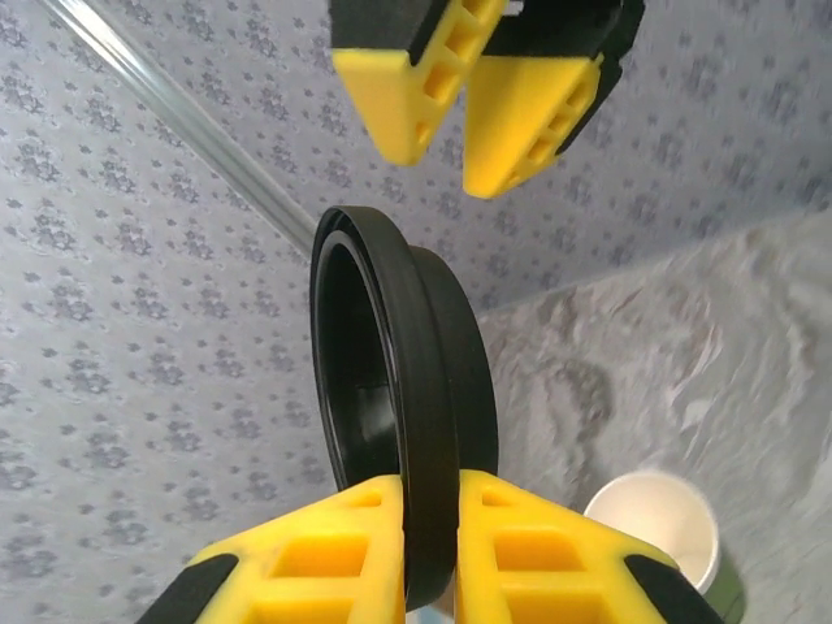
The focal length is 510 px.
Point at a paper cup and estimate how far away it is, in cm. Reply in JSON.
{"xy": [651, 506], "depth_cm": 35.4}
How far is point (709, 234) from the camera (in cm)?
66.9
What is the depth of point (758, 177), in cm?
59.7
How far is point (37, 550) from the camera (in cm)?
50.3
